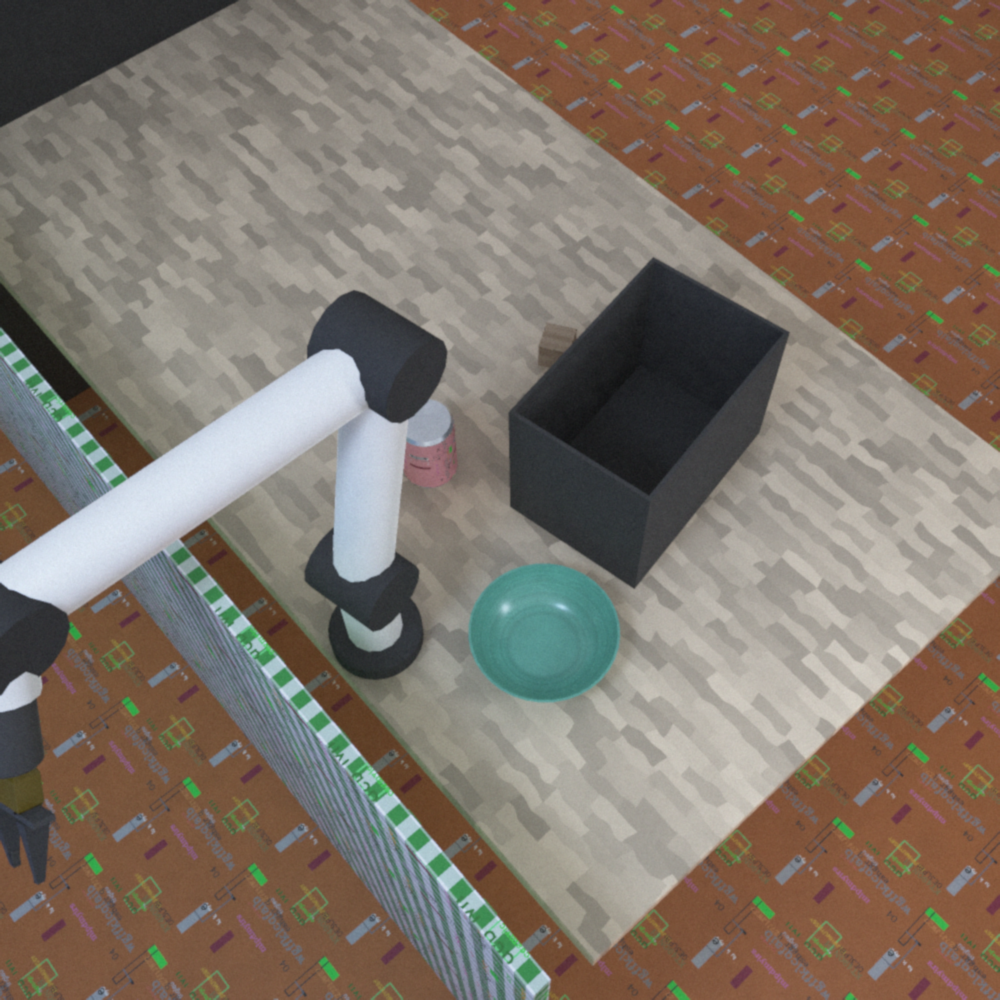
1. Which of pixel 205,448 and pixel 554,586 is at the greater distance from the camera?
Pixel 554,586, I'd say.
2. What's the depth to the cube at 554,343?
It's about 1.68 m away.
3. Is it the can at 431,446 or pixel 352,35 that's farther from the camera?
Pixel 352,35, it's more distant.
4. Distance from the cube at 554,343 to pixel 205,448?
The distance is about 0.74 m.
5. Can you tell how far pixel 439,752 is from the camera?
Pixel 439,752 sits about 1.43 m away.
6. Depth check: which is nearer the camera, pixel 529,695 or pixel 663,381?
That would be pixel 529,695.
